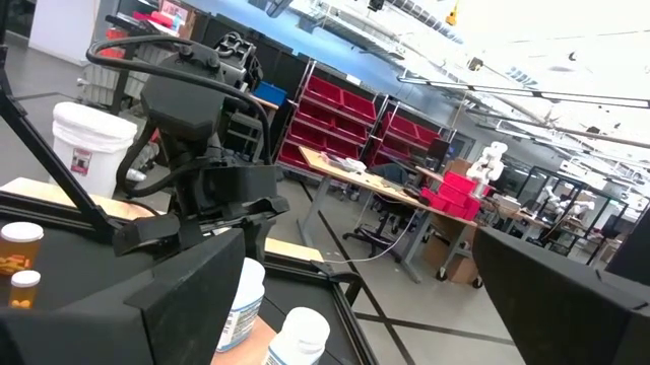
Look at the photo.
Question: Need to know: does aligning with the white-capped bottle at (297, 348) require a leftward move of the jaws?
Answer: yes

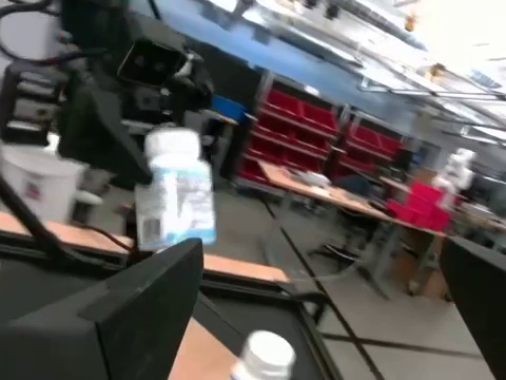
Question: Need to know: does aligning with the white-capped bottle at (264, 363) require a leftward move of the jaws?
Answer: yes

